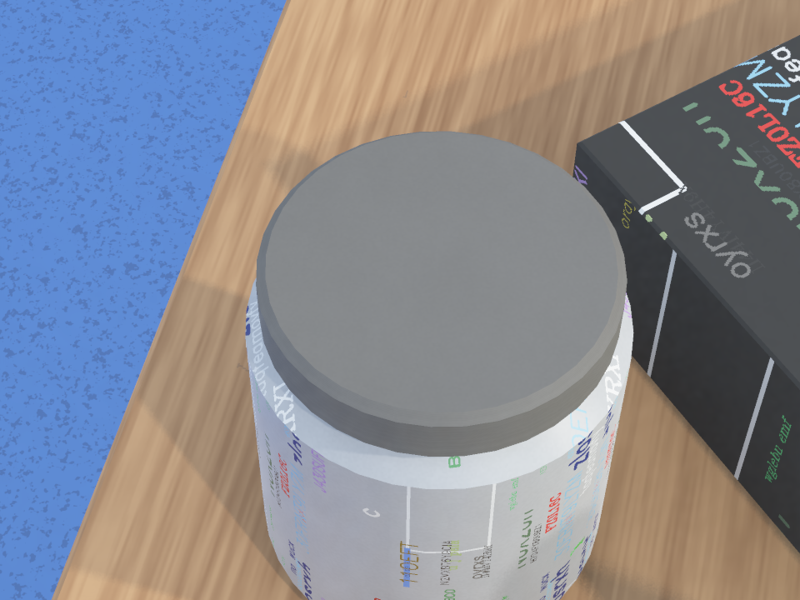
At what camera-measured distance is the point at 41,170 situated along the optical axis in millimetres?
1547

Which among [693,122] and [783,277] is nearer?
[783,277]

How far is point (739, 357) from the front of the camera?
41.9cm

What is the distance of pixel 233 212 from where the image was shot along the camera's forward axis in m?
0.499

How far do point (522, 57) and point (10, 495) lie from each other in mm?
913

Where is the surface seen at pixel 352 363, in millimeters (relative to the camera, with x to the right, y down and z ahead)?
(-9, 12, 349)

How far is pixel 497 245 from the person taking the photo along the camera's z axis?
1.204 feet

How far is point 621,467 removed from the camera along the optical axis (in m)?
0.451

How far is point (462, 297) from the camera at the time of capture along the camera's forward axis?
35.9 cm

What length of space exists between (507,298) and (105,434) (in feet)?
3.494

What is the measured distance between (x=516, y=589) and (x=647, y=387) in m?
0.087

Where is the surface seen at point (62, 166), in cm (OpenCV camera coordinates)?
(-29.3, -11.6, 155.0)

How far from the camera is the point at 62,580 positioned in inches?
17.00

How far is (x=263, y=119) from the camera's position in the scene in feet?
1.704

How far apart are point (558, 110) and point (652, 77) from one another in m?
0.031

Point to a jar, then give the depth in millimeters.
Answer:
(437, 372), 348 millimeters

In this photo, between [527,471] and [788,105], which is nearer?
[527,471]

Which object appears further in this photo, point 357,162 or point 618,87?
point 618,87
